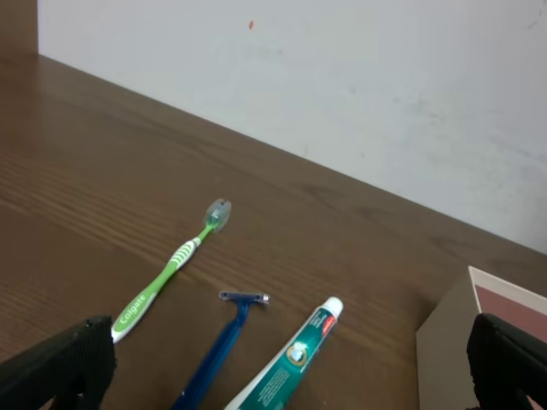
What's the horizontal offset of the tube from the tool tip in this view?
right: 5mm
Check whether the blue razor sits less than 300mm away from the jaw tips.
yes
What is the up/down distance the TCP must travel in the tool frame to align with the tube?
down: 150mm
